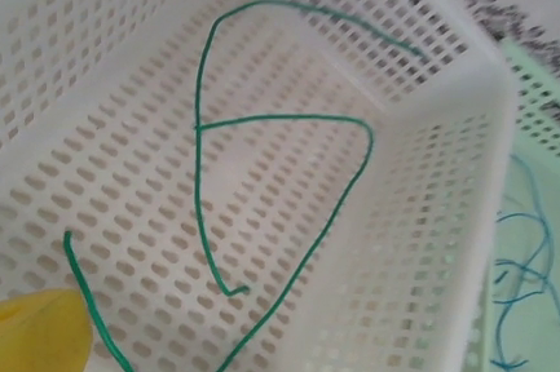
Query: Lateral offset, tool tip to the white basket at (489, 78) in cm?
Result: Right by 11.4 cm
Query: Distance the end effector must still advance to come level with the white basket at (489, 78) in cm?
Result: About 30.3 cm
